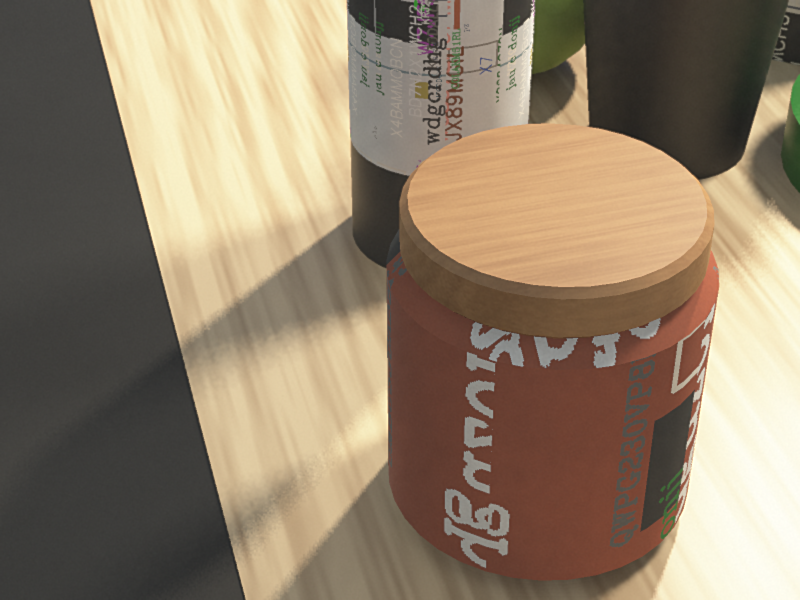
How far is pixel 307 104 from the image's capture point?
610 millimetres

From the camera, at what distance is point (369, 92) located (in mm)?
484

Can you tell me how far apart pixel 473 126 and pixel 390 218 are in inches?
1.79

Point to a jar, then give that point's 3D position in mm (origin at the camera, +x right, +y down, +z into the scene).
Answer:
(547, 348), at (34, 11, 356)

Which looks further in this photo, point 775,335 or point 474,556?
point 775,335

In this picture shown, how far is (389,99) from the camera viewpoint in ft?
1.571

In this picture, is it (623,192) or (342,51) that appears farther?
(342,51)

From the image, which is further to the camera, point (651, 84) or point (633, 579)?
point (651, 84)

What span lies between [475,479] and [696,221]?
0.276 feet

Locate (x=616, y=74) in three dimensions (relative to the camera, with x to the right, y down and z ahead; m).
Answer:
(0.077, -0.081, 0.544)

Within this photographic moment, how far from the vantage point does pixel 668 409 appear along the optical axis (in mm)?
376

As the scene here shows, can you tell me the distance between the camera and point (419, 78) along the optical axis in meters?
0.470

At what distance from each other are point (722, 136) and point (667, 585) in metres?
0.207

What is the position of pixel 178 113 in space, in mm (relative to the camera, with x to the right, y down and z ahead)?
(-88, -74, 605)

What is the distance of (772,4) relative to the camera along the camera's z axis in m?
0.522

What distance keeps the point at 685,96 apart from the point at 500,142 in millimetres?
161

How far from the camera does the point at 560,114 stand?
0.603 m

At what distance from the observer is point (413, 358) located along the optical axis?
1.239 feet
